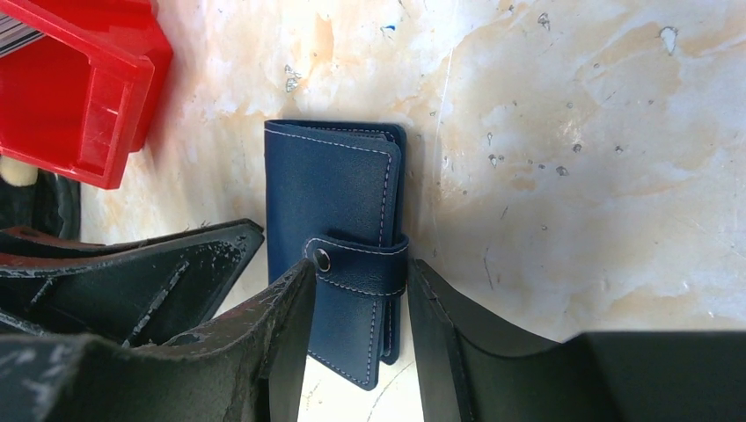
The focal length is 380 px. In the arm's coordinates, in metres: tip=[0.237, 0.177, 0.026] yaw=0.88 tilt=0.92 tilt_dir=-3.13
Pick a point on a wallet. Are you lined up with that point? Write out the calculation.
Wallet: pixel (332, 160)
Spot straight below the gripper: (363, 265)
Offset right in the picture ~ -0.013 m
Offset up in the picture ~ 0.040 m
Picture right, in the arm's axes = (cos(yaw), sin(yaw)) = (cos(0.88), sin(0.88)) = (0.637, 0.771)
Picture up, in the arm's axes = (-sin(yaw), cos(yaw)) = (-0.771, 0.637)
Move = offset right * picture right + offset up * picture up = -0.013 * (0.637, 0.771) + 0.040 * (-0.771, 0.637) = (-0.039, 0.015) m
Goal = tip + move = (0.237, 0.177) + (-0.039, 0.015) = (0.198, 0.192) m
Length of the move = sqrt((-0.039)**2 + 0.015**2) = 0.042 m
Lined up (within 0.02 m)? 0.042 >= 0.02, so no
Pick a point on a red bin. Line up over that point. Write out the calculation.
Red bin: pixel (107, 47)
Spot straight below the gripper: (363, 265)
Offset right in the picture ~ -0.146 m
Offset up in the picture ~ 0.092 m
Picture right, in the arm's axes = (cos(yaw), sin(yaw)) = (cos(0.88), sin(0.88)) = (0.637, 0.771)
Picture up, in the arm's axes = (-sin(yaw), cos(yaw)) = (-0.771, 0.637)
Move = offset right * picture right + offset up * picture up = -0.146 * (0.637, 0.771) + 0.092 * (-0.771, 0.637) = (-0.164, -0.054) m
Goal = tip + move = (0.237, 0.177) + (-0.164, -0.054) = (0.073, 0.123) m
Length of the move = sqrt((-0.164)**2 + (-0.054)**2) = 0.173 m
Lined up already (within 0.02 m)? 0.173 >= 0.02, so no
